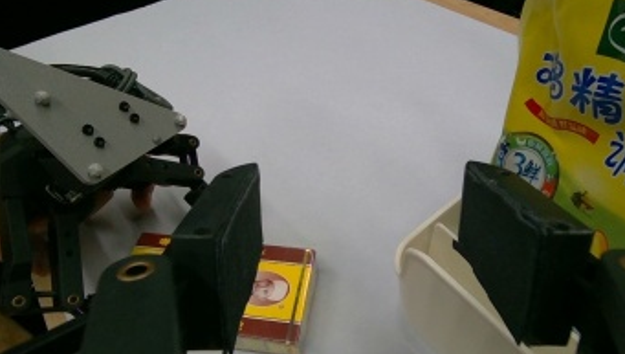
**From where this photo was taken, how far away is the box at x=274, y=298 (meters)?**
About 0.227m from the camera.

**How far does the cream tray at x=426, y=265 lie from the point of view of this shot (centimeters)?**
Close to 16.3cm.

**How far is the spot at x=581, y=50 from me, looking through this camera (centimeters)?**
Approximately 13.8cm.

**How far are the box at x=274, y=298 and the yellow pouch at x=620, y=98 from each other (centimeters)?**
It comes to 18.5cm.

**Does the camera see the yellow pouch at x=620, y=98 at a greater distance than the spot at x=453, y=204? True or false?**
False

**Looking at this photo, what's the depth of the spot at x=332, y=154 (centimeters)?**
Roughly 33.3cm from the viewpoint.

